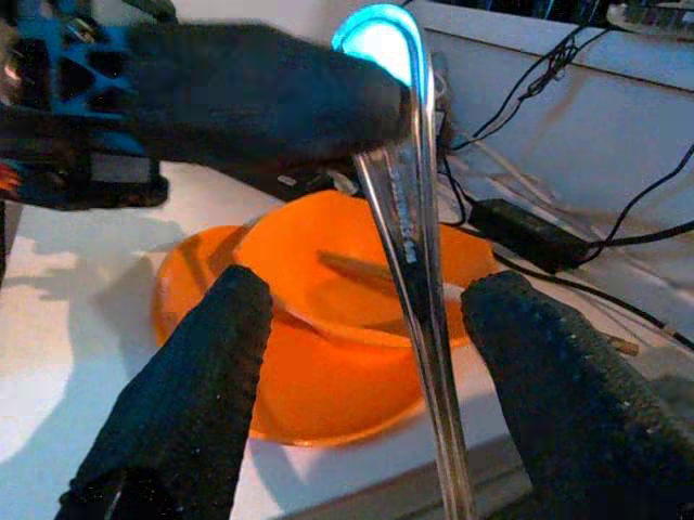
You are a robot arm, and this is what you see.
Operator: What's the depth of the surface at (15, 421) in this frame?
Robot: 225mm
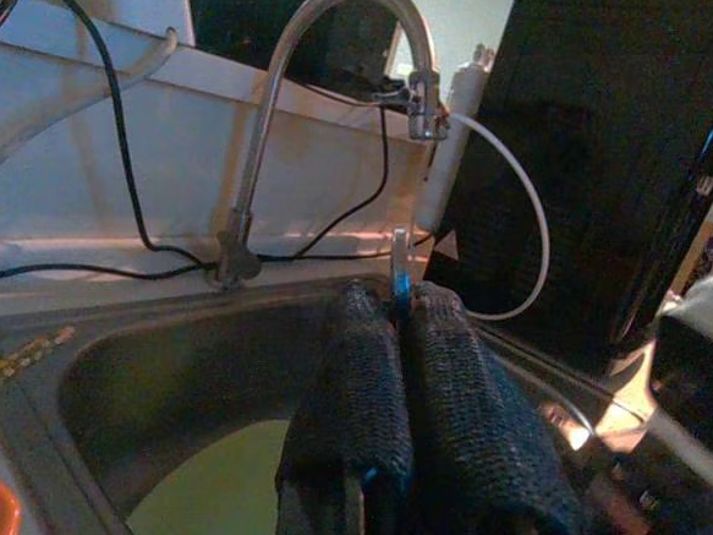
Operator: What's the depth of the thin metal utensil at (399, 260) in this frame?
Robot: 105mm
